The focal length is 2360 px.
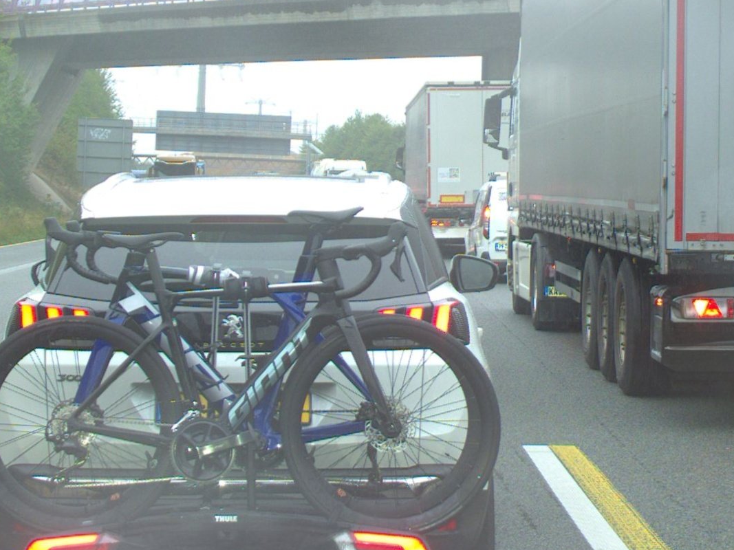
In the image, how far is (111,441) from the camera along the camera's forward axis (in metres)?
7.25

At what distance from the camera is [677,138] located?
14.7 m

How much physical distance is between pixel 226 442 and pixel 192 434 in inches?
4.3

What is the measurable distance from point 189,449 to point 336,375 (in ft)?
1.65

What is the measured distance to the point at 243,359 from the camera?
7265 millimetres

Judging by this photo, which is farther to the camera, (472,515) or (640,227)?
(640,227)

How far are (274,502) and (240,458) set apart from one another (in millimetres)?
165

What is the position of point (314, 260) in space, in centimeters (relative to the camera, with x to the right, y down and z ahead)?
(-16, -5, 736)

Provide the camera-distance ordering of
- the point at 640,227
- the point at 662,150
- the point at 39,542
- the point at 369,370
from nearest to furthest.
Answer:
1. the point at 39,542
2. the point at 369,370
3. the point at 662,150
4. the point at 640,227

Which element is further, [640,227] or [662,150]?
[640,227]

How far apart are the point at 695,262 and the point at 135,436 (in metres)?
7.62

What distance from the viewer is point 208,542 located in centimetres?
712

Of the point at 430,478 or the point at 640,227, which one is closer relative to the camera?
the point at 430,478

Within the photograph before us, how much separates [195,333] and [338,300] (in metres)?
0.46

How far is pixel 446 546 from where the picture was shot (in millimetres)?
7224

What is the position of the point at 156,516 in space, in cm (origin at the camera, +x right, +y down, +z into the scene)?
(-64, 73, 719)

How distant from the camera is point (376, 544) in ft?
23.4

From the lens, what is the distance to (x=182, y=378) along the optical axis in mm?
7689

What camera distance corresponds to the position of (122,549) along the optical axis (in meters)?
7.16

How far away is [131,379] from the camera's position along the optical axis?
7.77 metres

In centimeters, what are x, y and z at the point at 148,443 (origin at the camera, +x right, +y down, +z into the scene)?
(-71, 55, 774)

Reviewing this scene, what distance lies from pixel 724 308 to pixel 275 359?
7.80m

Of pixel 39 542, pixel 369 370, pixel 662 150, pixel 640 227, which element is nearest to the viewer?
pixel 39 542
